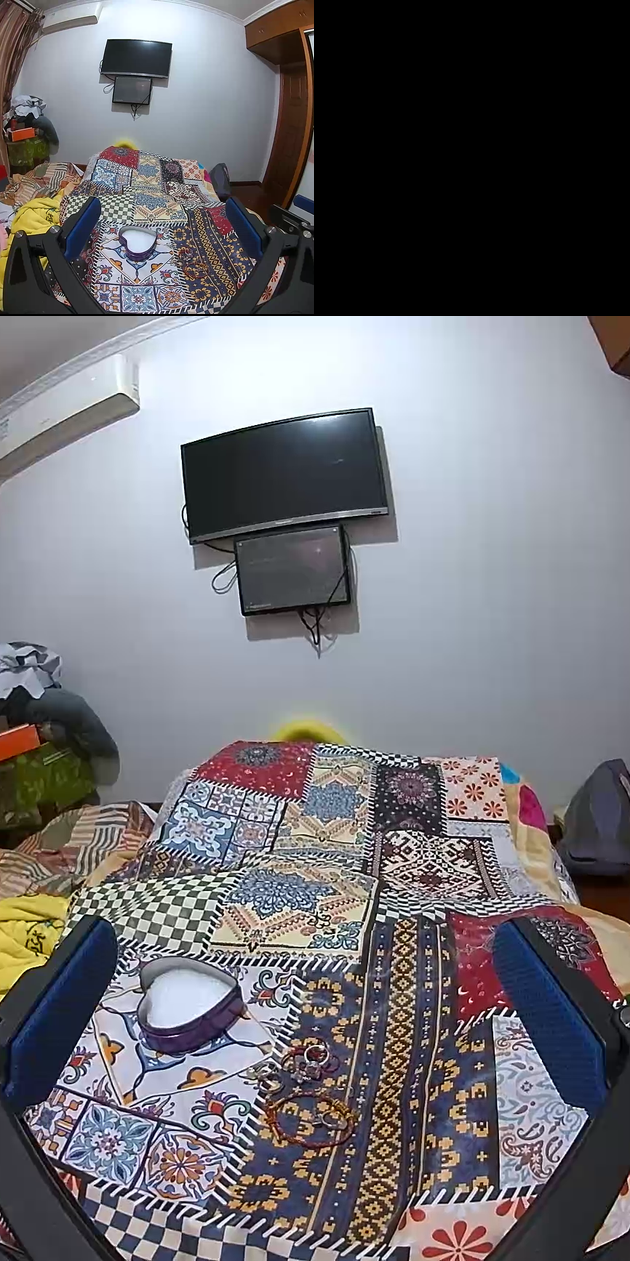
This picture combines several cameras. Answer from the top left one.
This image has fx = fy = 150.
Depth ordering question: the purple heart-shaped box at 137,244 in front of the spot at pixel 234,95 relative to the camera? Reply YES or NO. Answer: YES
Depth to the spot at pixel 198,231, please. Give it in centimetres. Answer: I'd estimate 41.3 cm.
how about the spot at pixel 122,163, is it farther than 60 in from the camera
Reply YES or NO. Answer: NO
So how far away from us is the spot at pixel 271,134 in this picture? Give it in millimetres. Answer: 1794 mm from the camera.
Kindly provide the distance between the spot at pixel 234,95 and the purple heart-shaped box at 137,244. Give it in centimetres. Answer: Straight line: 191.0 cm.
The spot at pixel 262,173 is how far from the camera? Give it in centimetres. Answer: Looks like 198.6 cm.
